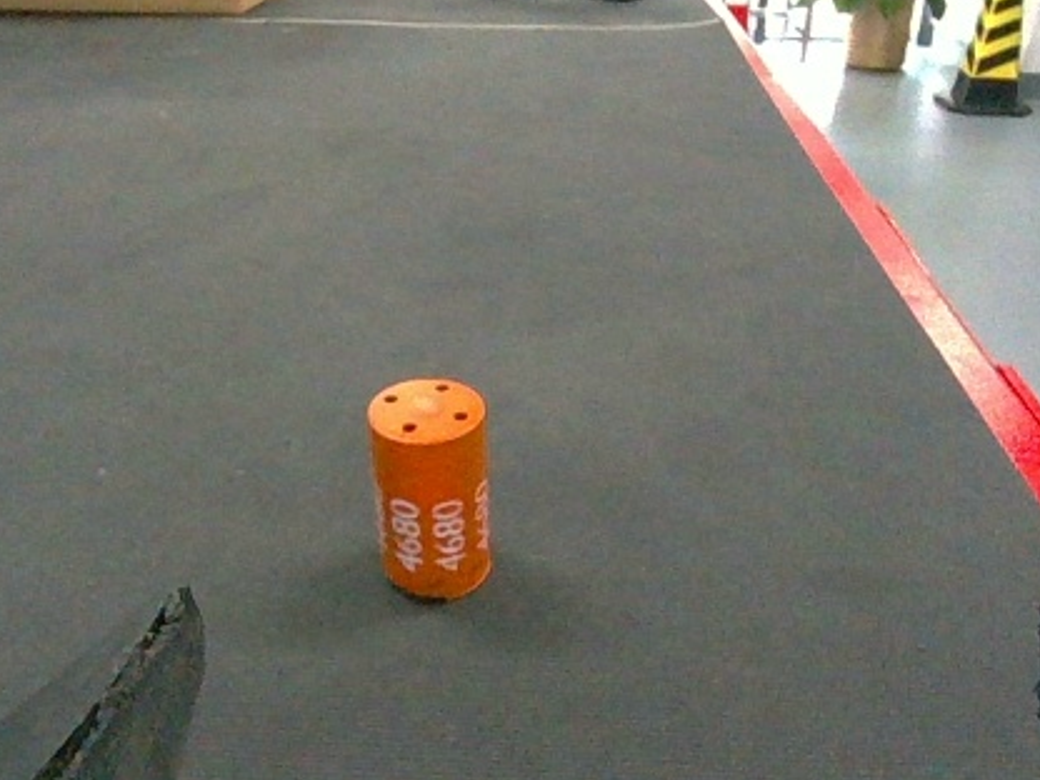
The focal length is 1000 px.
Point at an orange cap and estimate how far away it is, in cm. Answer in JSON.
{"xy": [428, 421], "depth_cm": 36.9}
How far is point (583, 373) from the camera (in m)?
0.556
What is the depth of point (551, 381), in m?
0.550
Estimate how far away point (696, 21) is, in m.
1.450
